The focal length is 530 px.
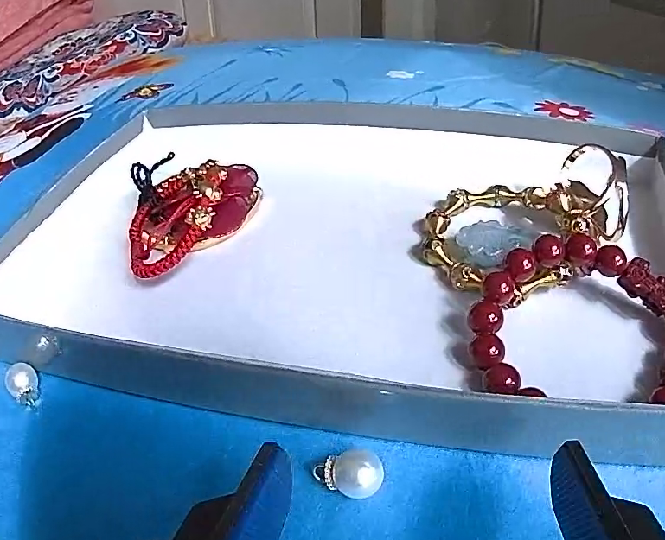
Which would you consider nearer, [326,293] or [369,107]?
[326,293]

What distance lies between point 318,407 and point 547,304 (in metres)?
0.096

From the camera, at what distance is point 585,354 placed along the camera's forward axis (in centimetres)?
16.7

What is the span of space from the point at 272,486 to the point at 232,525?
1.9 cm

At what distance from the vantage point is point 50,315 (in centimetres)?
21.4

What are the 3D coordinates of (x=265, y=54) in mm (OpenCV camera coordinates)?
(-65, -194, 452)

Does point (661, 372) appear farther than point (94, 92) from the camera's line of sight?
No

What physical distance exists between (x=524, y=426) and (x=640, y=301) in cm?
9.1

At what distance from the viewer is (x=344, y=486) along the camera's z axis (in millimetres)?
136

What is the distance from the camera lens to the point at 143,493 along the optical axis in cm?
14.8

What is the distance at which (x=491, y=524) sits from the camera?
12.8cm

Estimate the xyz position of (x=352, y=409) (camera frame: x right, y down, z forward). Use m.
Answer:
(0.005, 0.038, 0.143)

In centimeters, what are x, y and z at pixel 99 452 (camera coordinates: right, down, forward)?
(-8.1, 5.8, 16.1)

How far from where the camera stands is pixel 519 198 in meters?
0.225

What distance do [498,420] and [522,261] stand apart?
2.55 inches

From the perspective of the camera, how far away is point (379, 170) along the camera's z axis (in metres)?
0.263

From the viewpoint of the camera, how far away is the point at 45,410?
177 mm

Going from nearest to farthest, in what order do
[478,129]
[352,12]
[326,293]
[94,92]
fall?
[326,293]
[478,129]
[94,92]
[352,12]

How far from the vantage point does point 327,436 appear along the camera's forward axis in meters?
0.157

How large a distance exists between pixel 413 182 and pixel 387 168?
1.7 cm

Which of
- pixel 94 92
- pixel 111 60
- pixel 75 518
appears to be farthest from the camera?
pixel 111 60

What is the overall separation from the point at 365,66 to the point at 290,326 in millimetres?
292

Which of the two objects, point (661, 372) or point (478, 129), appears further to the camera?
point (478, 129)
